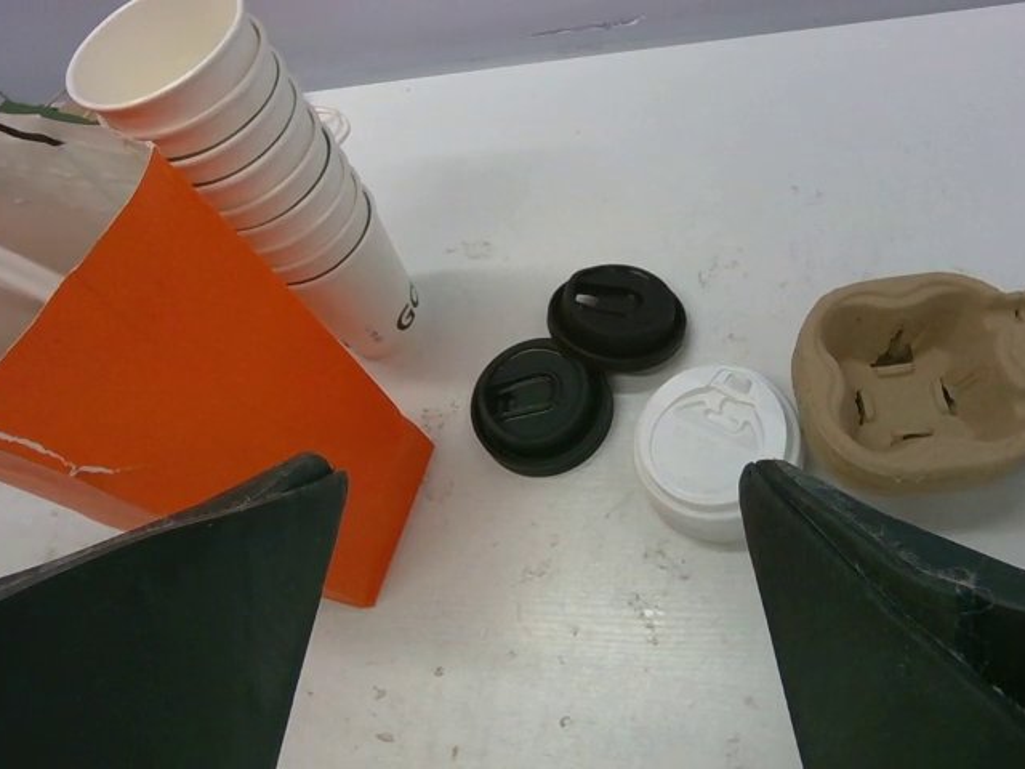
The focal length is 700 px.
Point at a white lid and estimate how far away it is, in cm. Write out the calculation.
Pixel: (716, 441)
Edges: (663, 518), (761, 377)
Size in the image = √((761 − 663)² + (518 − 377)²) = 172 px
Actual size ≈ 9.0 cm
Distance = focal length × actual size ÷ size in the image = 700 × 9.0 ÷ 172 = 36.6 cm
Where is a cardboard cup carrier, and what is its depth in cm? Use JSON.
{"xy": [1024, 361], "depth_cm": 32.1}
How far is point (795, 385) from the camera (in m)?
0.359
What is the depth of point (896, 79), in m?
0.513
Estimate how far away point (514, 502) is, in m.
0.431
